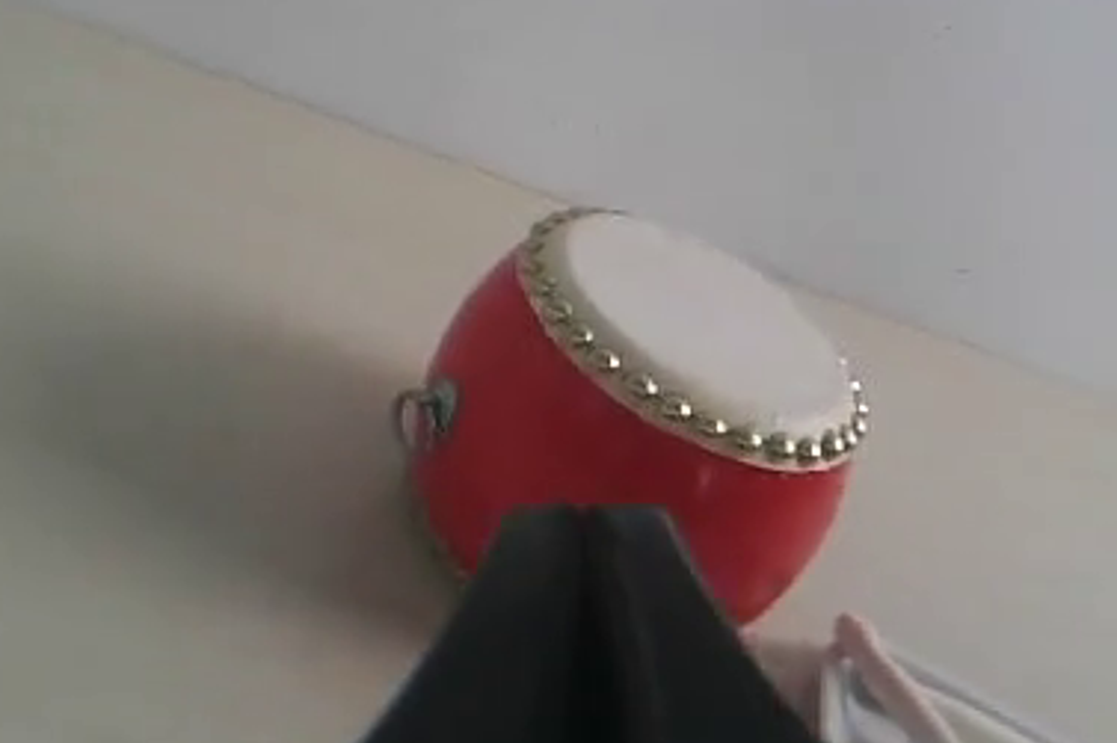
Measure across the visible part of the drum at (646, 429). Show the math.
Physical size ≈ 13.3 cm
Edges: (436, 352), (839, 500)
Apparent size = √((839 - 436)² + (500 - 352)²) = 429 px
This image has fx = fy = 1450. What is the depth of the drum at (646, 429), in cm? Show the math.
Distance = focal length · physical size / apparent size = 1450 · 13.3 / 429 = 45.0 cm
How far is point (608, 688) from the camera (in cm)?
9.2
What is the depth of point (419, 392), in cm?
45.5
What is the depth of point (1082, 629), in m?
0.619
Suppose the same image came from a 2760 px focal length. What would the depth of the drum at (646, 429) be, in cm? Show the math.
Distance = focal length · physical size / apparent size = 2760 · 13.3 / 429 = 85.6 cm
